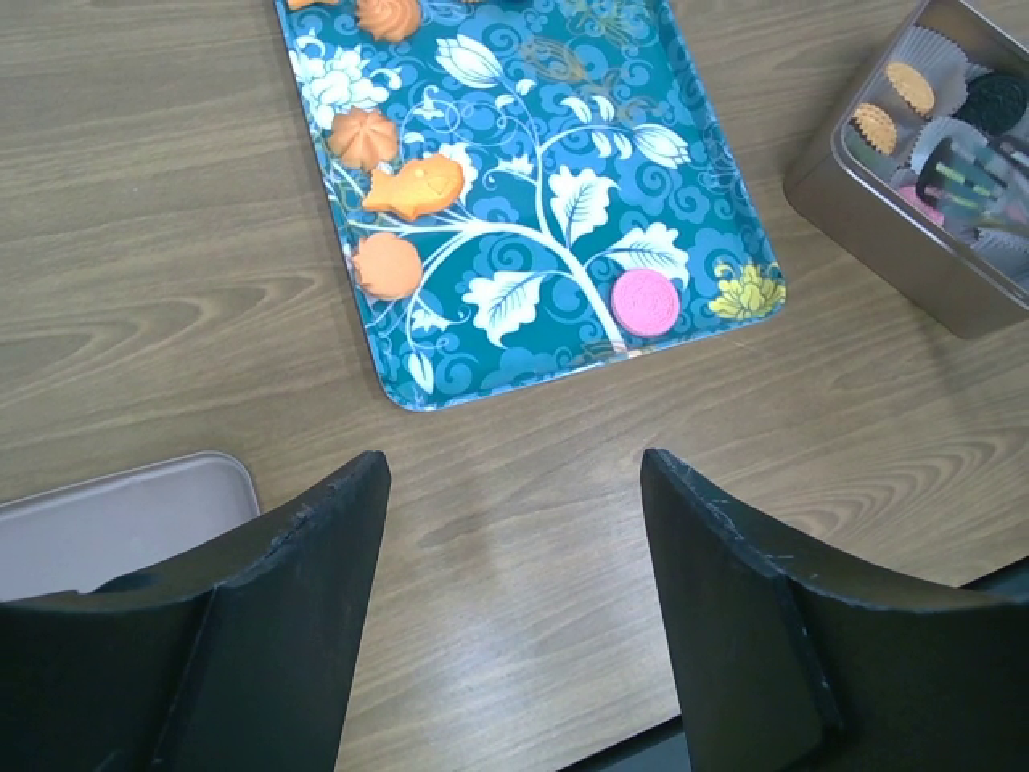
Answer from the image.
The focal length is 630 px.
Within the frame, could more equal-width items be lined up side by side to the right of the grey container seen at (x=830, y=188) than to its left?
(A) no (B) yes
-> (A) no
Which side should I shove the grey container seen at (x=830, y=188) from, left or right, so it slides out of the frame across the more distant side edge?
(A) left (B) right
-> (B) right
